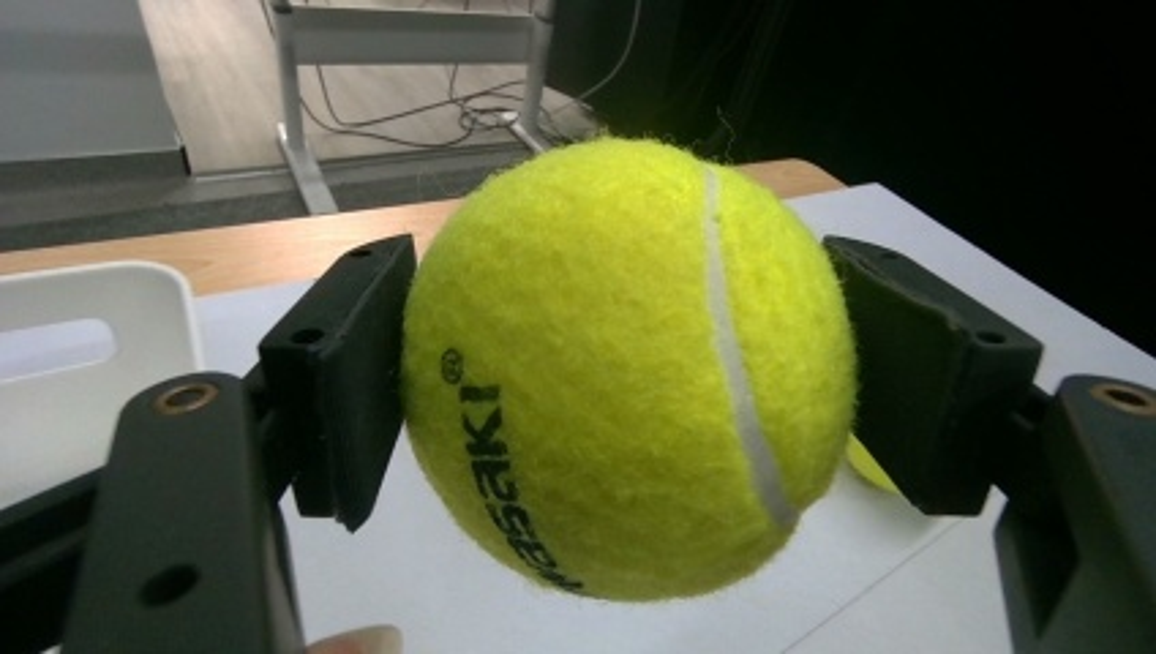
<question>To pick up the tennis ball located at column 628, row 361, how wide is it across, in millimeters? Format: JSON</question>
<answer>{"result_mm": 57}</answer>
